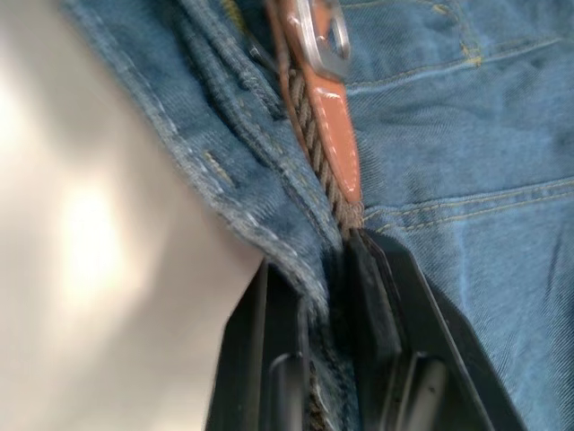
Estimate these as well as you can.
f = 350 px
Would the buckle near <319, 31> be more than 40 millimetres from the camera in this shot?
yes
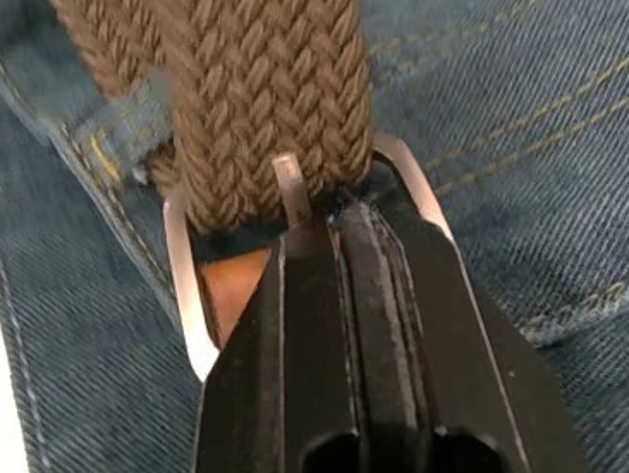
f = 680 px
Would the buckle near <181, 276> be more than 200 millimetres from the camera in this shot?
no
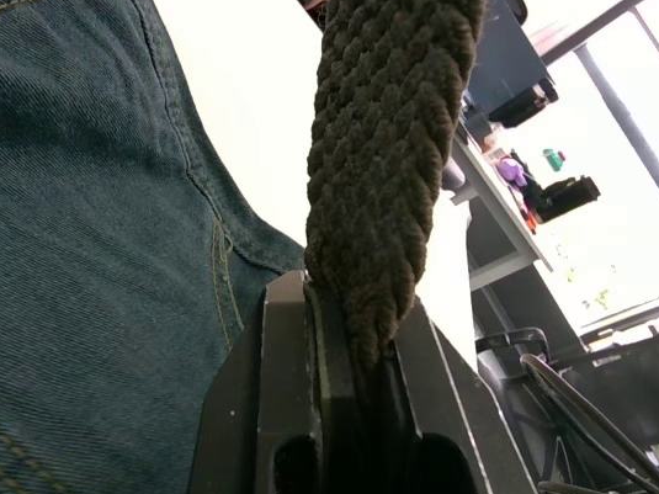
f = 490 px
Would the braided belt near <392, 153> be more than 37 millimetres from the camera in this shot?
yes
